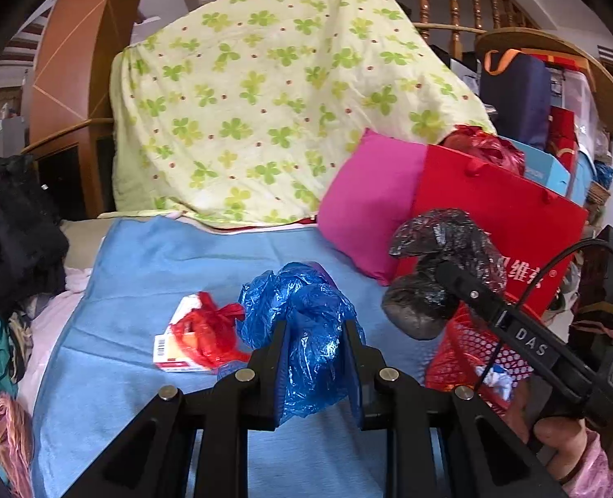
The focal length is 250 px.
Looking at this photo, is the spot at (182,240) or the spot at (120,144) farther from where the picture was taken?

spot at (120,144)

Relative to the spot at (266,320), how far back does the spot at (163,304) sit (cm)? Digits only.

31.8

the spot at (330,253) further than 50 cm from cam

Yes

Depth to the spot at (328,149), please. In cm, please. Digits only.

88.6

